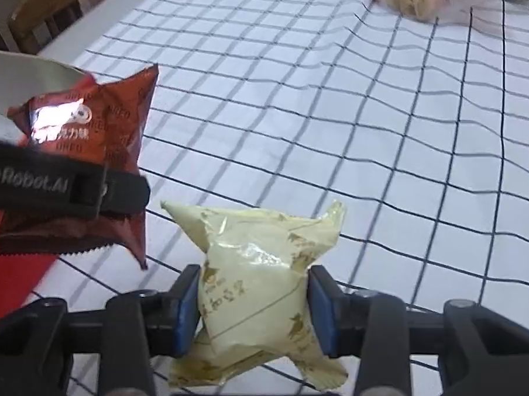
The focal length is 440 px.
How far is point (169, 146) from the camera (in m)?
0.423
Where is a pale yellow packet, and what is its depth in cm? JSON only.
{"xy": [260, 253], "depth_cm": 12.9}
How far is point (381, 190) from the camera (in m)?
0.348
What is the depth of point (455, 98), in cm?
40.8
